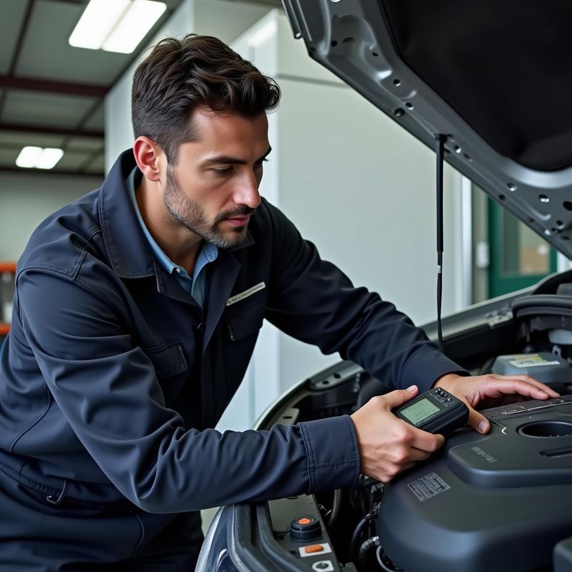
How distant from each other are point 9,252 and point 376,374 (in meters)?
8.90

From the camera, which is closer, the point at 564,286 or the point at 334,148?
the point at 564,286

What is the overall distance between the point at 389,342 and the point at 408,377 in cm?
11

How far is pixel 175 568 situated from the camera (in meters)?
1.21

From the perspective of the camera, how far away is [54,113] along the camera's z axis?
22.3 ft

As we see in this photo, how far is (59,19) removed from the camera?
14.4 feet

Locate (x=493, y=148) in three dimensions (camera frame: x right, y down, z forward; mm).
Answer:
(407, -270, 1235)

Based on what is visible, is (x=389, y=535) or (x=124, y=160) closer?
(x=389, y=535)

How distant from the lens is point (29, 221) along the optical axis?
917 centimetres

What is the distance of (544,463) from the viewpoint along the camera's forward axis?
678mm

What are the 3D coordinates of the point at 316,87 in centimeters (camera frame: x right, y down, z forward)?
(15, -99, 315)

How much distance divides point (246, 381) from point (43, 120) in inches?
202

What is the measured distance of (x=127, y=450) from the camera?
814 millimetres

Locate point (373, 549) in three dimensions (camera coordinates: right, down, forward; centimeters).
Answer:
(11, 34, 81)

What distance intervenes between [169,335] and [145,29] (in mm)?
4083

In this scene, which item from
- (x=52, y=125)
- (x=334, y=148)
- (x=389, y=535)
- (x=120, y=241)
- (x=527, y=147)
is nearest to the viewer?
(x=389, y=535)

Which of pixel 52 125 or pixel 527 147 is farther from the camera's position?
pixel 52 125

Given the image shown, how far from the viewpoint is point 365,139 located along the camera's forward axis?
3251 mm

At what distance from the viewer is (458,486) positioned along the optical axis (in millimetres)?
693

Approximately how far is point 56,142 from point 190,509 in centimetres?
782

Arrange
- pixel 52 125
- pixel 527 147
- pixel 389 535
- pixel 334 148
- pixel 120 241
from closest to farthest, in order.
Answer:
pixel 389 535 < pixel 120 241 < pixel 527 147 < pixel 334 148 < pixel 52 125

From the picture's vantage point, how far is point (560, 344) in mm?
1249

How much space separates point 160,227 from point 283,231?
310 millimetres
